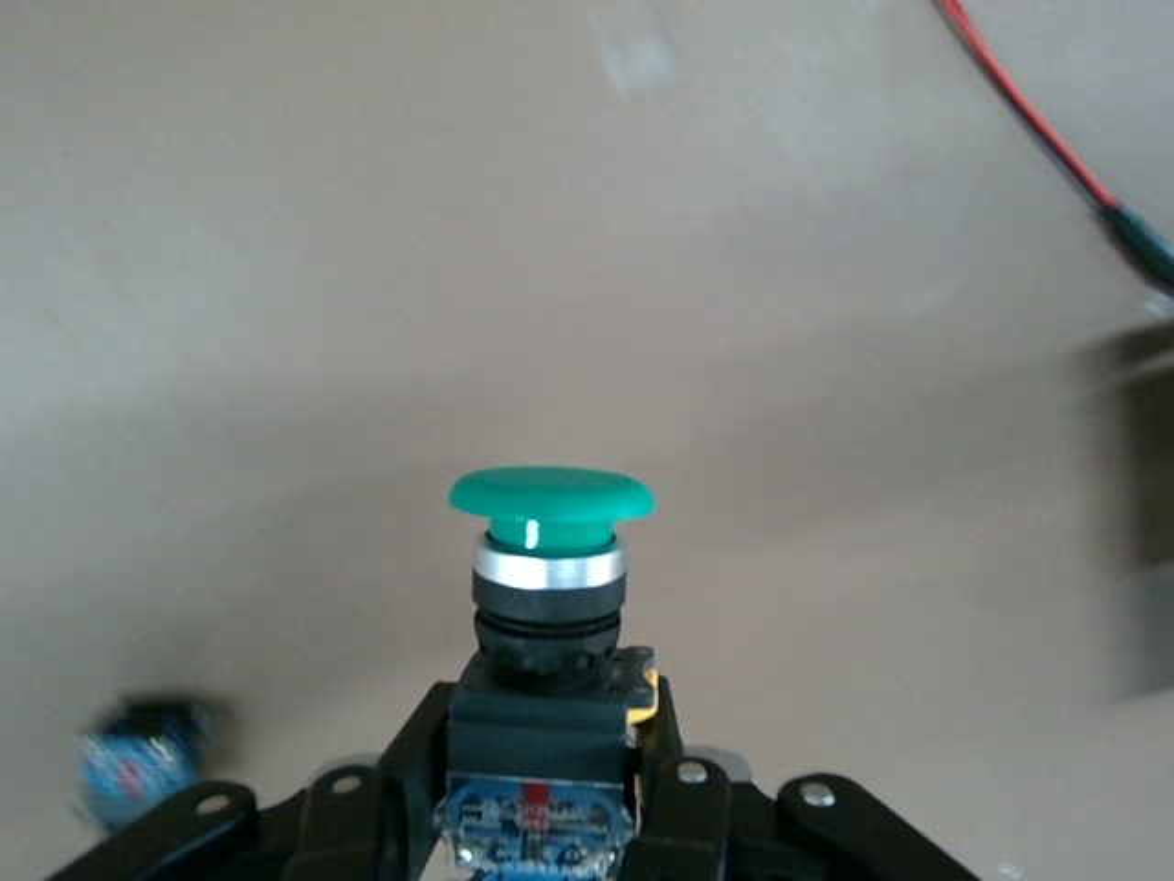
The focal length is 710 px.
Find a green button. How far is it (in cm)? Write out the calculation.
Position in the image: (547, 512)
Endpoints: (463, 512), (652, 512)
Size in the image = 652 - 463 = 189 px
Actual size ≈ 3.5 cm
Depth = focal length × actual size / size in the image = 710 × 3.5 / 189 = 13.1 cm
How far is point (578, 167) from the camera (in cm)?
26.5
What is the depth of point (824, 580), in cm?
32.0
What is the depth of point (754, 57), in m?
0.261
